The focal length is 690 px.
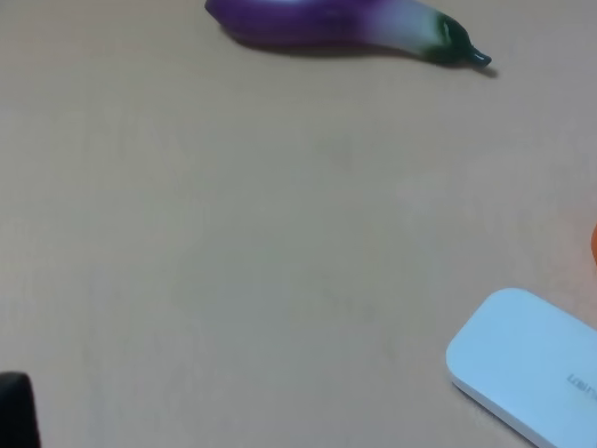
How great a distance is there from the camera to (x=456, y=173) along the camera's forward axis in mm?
448

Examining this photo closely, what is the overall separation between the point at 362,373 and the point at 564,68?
0.276m

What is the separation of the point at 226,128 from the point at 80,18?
19.3 cm

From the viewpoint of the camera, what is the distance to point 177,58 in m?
0.550

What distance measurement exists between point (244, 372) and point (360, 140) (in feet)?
0.609

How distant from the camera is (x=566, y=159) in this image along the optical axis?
0.445 m

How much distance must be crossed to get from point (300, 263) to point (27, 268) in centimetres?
17.5

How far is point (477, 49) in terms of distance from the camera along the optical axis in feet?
1.691

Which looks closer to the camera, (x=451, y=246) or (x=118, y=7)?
(x=451, y=246)

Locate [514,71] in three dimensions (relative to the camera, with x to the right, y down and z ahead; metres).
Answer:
(0.153, -0.108, 0.502)

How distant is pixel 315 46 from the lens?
0.528m

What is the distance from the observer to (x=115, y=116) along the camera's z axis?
520 mm

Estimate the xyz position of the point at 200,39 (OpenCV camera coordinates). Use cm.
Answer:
(-7.9, -14.7, 56.0)

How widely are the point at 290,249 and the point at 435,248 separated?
8.7cm

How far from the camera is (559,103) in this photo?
47.7 cm

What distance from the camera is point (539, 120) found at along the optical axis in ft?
1.540

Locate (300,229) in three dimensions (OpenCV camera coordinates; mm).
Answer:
(1, 3, 435)

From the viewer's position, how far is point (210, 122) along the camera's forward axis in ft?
1.660

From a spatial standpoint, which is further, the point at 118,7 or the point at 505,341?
the point at 118,7

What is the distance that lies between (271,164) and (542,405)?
233 mm

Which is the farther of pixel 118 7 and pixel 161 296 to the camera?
pixel 118 7
